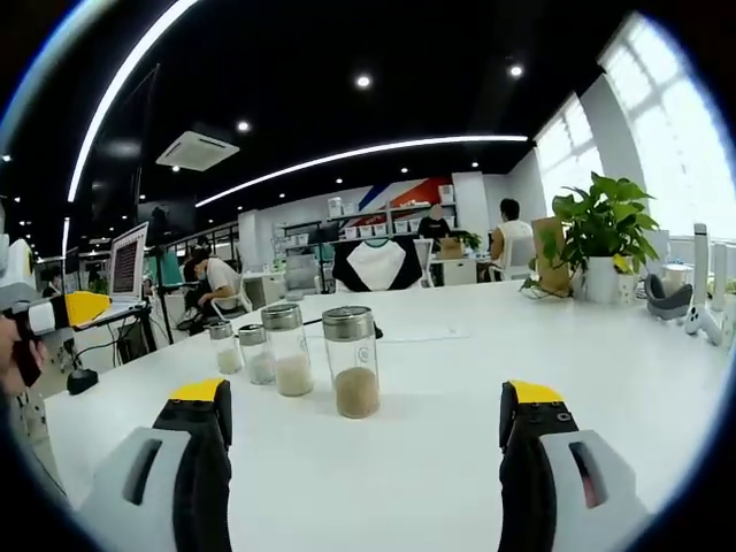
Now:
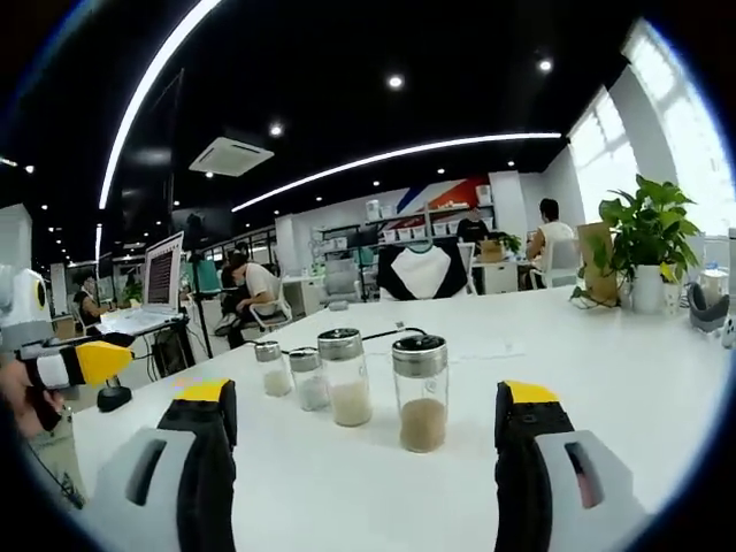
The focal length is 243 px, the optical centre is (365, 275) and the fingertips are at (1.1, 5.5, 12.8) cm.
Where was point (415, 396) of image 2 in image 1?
[349, 365]
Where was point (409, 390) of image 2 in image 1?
[341, 357]
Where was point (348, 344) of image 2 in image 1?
[288, 315]
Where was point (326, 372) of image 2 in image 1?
[271, 346]
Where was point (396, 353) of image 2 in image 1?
[326, 319]
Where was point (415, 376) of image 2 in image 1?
[343, 340]
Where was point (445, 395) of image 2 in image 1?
[375, 362]
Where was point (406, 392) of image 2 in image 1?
[337, 359]
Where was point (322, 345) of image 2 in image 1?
[265, 317]
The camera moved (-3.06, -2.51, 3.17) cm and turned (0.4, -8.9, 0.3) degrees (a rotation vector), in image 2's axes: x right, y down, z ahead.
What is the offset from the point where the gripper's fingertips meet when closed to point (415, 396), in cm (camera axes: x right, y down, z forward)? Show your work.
Match in image 1: (349, 365)
Lens distortion: too large to triangulate
Depth by eye ≈ 20.2 cm
Right of the camera ≈ 4.6 cm
Down from the camera ≈ 11.1 cm
From the fingertips = (right, down, depth) - fingertips = (4.6, 11.1, 20.2) - (1.1, 5.5, 12.8) = (3.5, 5.6, 7.4) cm
Would closing now pinch that exact spot? no
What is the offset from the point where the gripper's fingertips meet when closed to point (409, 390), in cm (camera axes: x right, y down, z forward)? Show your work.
Match in image 1: (341, 357)
Lens distortion: too large to triangulate
Depth by eye ≈ 20.3 cm
Right of the camera ≈ 4.1 cm
Down from the camera ≈ 10.5 cm
From the fingertips = (right, down, depth) - fingertips = (4.1, 10.5, 20.3) - (1.1, 5.5, 12.8) = (3.0, 5.0, 7.5) cm
Would closing now pinch that exact spot? no
